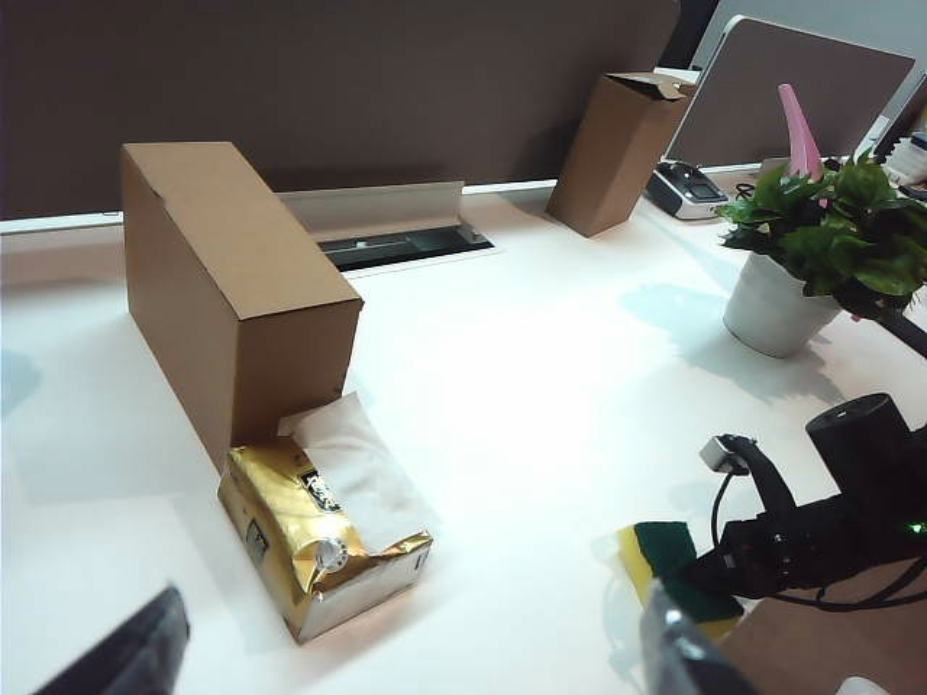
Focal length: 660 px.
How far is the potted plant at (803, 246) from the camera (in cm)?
85.5
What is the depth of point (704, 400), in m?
0.835
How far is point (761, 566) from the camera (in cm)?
50.7
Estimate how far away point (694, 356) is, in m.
0.915
